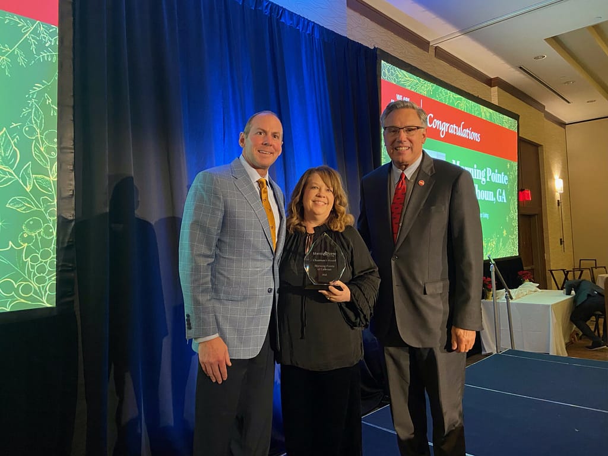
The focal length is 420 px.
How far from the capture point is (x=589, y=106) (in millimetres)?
7516

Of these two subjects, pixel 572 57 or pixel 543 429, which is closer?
pixel 543 429

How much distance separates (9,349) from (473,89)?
5.68 metres

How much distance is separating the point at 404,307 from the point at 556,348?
10.4ft

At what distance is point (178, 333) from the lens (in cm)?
205

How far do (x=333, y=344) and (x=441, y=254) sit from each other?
1.74 ft

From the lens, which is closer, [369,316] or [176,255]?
[369,316]

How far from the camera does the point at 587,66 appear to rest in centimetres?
600

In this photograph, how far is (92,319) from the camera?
1.73 meters

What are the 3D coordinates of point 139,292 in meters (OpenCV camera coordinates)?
(-0.75, 0.30, 1.94)

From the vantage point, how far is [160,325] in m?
1.98

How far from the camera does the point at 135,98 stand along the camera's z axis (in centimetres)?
199

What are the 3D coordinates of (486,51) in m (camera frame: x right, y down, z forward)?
(2.23, -2.16, 5.16)

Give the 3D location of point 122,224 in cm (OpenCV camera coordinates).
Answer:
(-81, -2, 188)

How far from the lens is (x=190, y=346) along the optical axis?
6.89 feet

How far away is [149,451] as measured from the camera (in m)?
1.90

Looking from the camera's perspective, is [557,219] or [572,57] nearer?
[572,57]

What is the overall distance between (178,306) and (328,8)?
255 cm

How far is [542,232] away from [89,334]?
7321 mm

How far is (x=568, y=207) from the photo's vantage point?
8312 millimetres

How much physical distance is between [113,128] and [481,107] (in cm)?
435

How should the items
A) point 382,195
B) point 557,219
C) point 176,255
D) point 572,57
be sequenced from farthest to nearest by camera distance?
point 557,219 > point 572,57 > point 176,255 > point 382,195

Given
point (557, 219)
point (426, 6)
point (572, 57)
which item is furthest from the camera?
point (557, 219)
